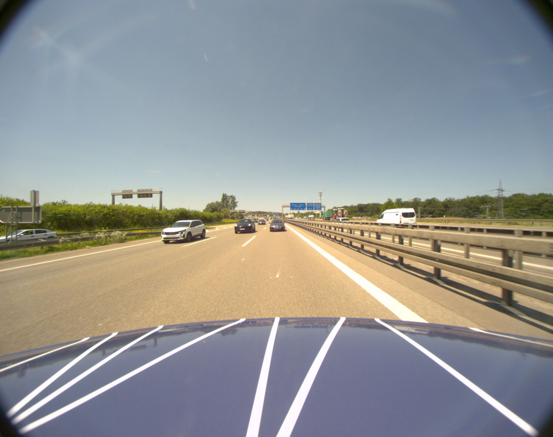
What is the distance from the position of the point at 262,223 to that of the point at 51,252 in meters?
39.6

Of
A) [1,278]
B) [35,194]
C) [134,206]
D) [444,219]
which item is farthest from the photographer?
[134,206]

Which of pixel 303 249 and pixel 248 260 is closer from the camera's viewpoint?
pixel 248 260

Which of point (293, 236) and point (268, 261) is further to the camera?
point (293, 236)

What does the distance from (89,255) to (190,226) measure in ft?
20.7

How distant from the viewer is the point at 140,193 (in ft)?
183

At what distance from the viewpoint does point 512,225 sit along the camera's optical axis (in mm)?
22543

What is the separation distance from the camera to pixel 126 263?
799 cm

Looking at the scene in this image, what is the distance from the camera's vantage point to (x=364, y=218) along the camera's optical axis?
5985 centimetres

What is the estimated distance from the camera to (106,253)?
36.0 feet

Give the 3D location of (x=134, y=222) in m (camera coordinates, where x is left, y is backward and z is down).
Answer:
(27.30, -37.02, 0.42)

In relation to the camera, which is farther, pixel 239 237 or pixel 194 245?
pixel 239 237

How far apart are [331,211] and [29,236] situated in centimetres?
5750

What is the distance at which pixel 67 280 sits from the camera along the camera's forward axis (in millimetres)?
5832

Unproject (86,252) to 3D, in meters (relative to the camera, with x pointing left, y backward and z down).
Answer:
(11.28, -11.46, 1.88)

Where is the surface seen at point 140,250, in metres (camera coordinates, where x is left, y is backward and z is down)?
(8.01, -11.39, 1.77)

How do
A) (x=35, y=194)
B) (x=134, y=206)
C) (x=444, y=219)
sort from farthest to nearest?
1. (x=134, y=206)
2. (x=444, y=219)
3. (x=35, y=194)

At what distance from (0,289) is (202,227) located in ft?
38.0

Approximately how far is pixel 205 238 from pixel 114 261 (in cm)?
866

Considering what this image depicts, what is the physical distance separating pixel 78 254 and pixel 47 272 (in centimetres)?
493

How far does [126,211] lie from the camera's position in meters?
36.1

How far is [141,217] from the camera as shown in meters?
37.5

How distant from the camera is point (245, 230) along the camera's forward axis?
2105 cm
